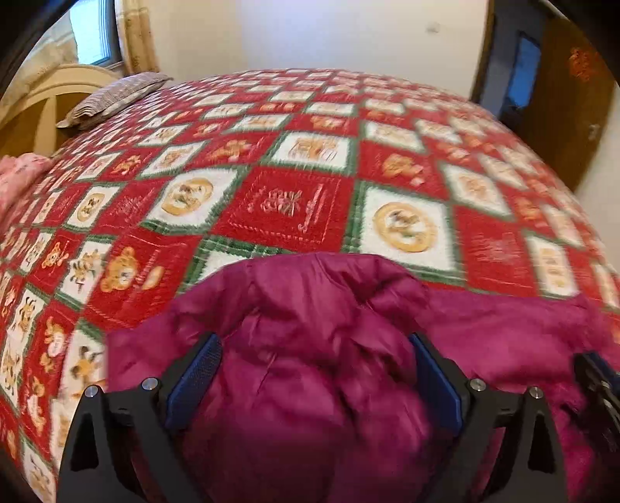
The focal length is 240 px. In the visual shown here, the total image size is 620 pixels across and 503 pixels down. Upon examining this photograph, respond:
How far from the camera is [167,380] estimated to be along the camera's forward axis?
6.7 centimetres

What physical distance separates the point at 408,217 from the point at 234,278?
141 mm

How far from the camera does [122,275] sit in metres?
0.14

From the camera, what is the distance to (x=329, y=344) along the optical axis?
0.321ft

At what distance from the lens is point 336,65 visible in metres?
1.29

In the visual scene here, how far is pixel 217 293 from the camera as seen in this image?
11.2cm

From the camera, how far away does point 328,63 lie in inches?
50.38

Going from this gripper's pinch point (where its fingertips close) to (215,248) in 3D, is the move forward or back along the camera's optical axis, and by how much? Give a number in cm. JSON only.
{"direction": "forward", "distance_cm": 2.6}

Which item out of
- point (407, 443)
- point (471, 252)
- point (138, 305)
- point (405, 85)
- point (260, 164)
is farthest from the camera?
point (405, 85)

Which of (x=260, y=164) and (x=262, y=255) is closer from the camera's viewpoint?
(x=262, y=255)

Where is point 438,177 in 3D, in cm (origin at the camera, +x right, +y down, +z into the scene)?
(13.8, -9.7, 22.2)

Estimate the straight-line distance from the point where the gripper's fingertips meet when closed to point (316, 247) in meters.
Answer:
0.06

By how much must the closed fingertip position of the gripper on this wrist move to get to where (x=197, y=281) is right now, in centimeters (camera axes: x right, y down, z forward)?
(-7.4, -2.5, 1.2)

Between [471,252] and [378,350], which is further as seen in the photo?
[471,252]

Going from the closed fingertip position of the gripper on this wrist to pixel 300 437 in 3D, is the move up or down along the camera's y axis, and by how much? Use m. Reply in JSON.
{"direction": "down", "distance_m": 0.034}

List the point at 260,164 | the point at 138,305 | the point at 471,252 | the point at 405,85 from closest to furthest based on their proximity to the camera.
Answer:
1. the point at 138,305
2. the point at 471,252
3. the point at 260,164
4. the point at 405,85

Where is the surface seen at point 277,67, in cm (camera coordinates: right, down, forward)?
(-26.5, -149.6, 131.9)

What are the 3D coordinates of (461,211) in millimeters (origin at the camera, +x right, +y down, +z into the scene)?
(142, -52, 191)

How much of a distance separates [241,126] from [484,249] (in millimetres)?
337

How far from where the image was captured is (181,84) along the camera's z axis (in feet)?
2.48

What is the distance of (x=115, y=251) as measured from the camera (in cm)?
15.3

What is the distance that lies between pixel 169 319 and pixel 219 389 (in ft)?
0.15

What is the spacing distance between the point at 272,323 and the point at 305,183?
0.13m

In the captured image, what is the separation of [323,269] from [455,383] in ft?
0.26

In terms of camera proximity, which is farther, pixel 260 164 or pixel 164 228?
pixel 260 164

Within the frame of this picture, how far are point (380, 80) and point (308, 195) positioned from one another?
0.79 m

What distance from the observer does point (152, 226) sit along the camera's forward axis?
0.17 meters
